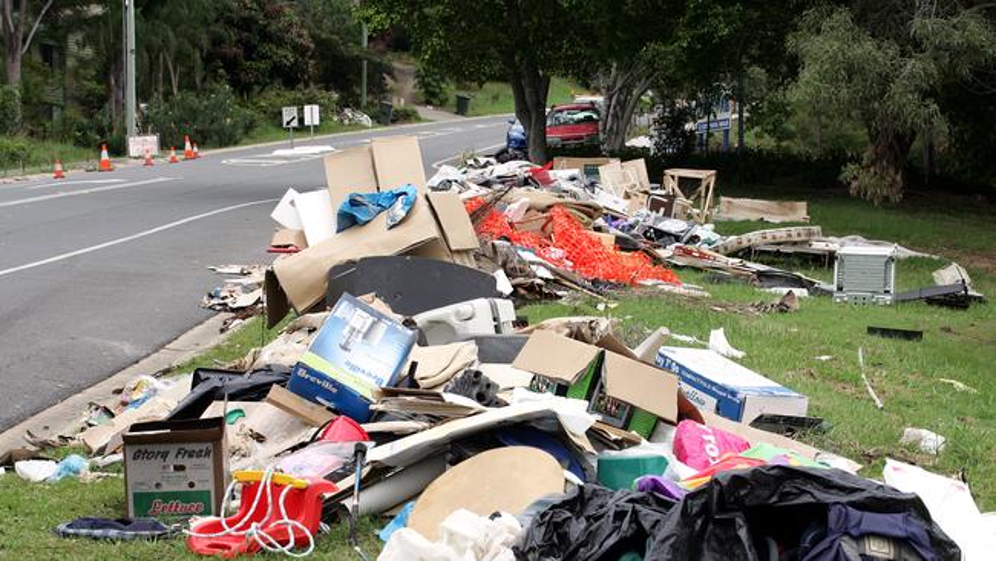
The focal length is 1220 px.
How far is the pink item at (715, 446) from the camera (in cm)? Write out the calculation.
Endpoints: (676, 425), (748, 448)
Real size ≈ 37.0 cm
Size in pixels = √((748 - 676)² + (448 - 425)²) = 76 px
Distance = focal length × real size / size in pixels = 1220 × 37.0 / 76 = 593.9 cm
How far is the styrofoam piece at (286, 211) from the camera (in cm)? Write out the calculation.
Endpoints: (289, 187), (289, 229)
Real size ≈ 36.3 cm
Size in pixels = 229 - 187 = 42 px
Distance = focal length × real size / size in pixels = 1220 × 36.3 / 42 = 1054.4 cm
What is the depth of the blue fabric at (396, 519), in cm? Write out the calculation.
Endpoints: (415, 502), (378, 539)
Real size ≈ 21.5 cm
Size in pixels = √((415 - 378)² + (539 - 502)²) = 52 px
Distance = focal length × real size / size in pixels = 1220 × 21.5 / 52 = 504.4 cm
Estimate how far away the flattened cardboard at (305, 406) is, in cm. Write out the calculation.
Endpoints: (269, 390), (330, 420)
Real size ≈ 35.0 cm
Size in pixels = √((330 - 269)² + (420 - 390)²) = 68 px
Distance = focal length × real size / size in pixels = 1220 × 35.0 / 68 = 627.9 cm
